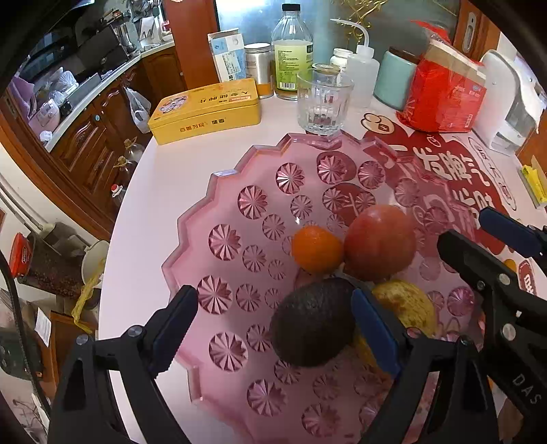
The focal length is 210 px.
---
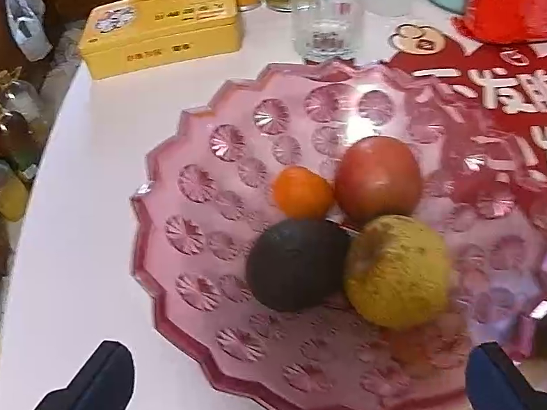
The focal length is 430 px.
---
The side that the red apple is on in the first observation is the right.
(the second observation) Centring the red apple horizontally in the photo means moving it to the left.
